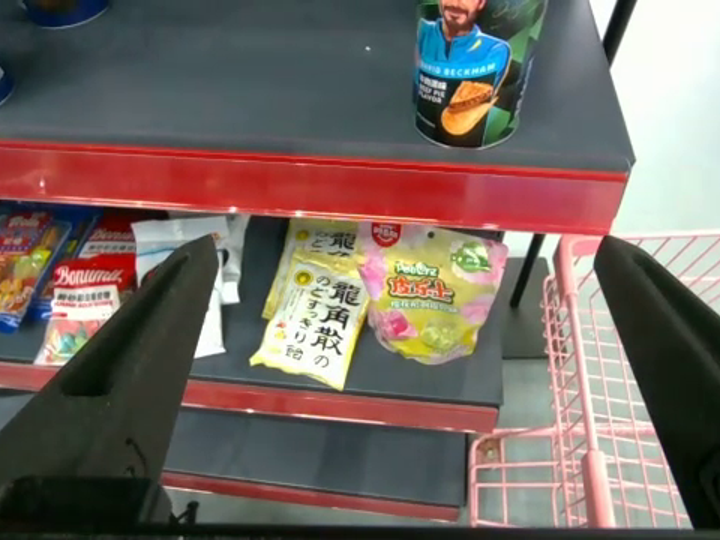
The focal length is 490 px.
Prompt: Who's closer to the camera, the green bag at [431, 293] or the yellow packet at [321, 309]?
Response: Measured from the camera, the closer of the green bag at [431, 293] and the yellow packet at [321, 309] is the green bag.

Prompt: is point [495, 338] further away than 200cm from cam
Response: no

